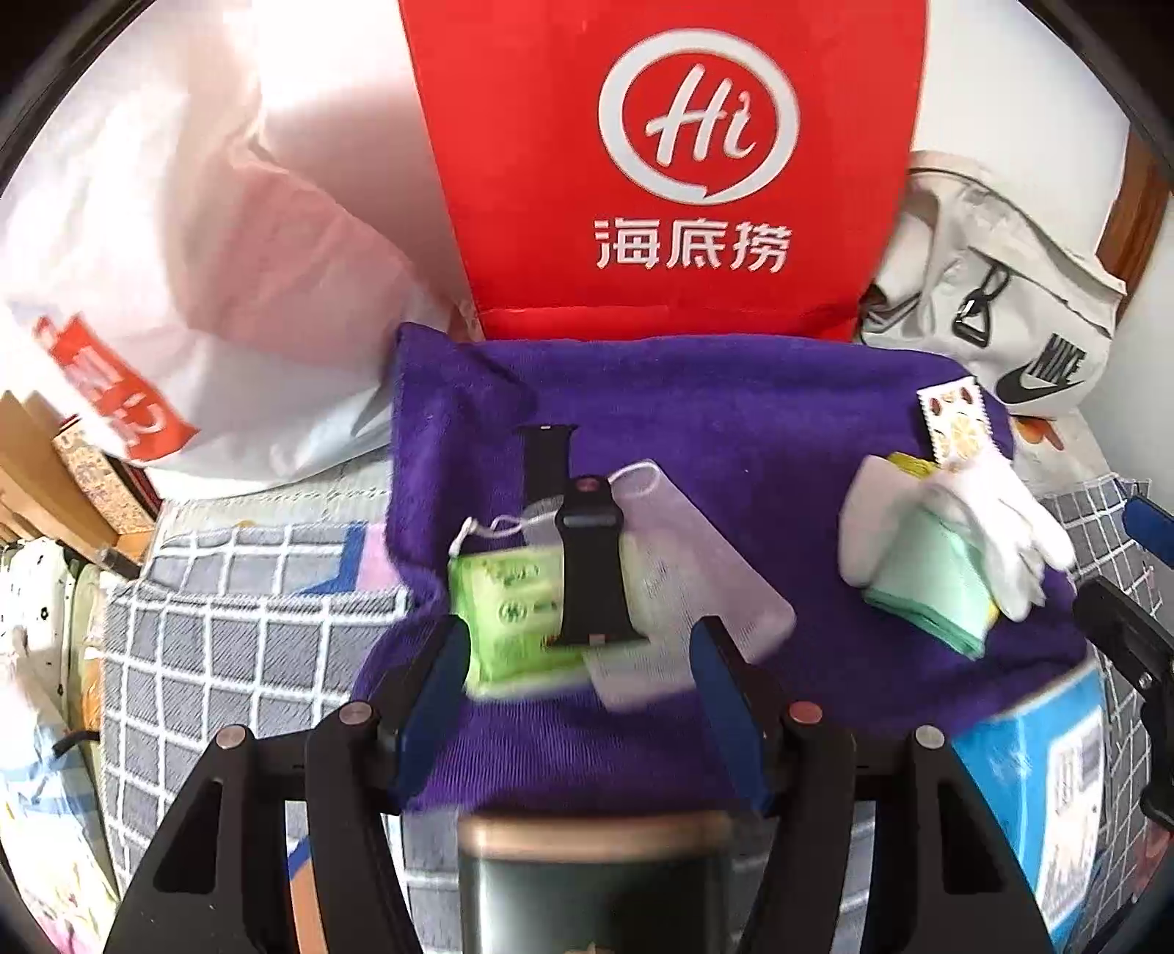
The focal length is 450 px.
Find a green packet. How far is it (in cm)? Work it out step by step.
Pixel: (507, 594)
Endpoints: (503, 550), (529, 694)
Apparent size = sqrt((529 - 503)**2 + (694 - 550)**2) = 146 px
Physical size ~ 5.4 cm
Distance = focal length * physical size / apparent size = 450 * 5.4 / 146 = 16.6 cm
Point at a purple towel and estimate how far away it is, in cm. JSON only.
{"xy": [764, 428], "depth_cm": 23.0}
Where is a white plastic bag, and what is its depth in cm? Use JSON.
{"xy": [221, 316], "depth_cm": 11.3}
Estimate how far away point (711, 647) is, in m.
0.101
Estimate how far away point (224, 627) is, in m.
0.185
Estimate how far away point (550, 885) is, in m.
0.089
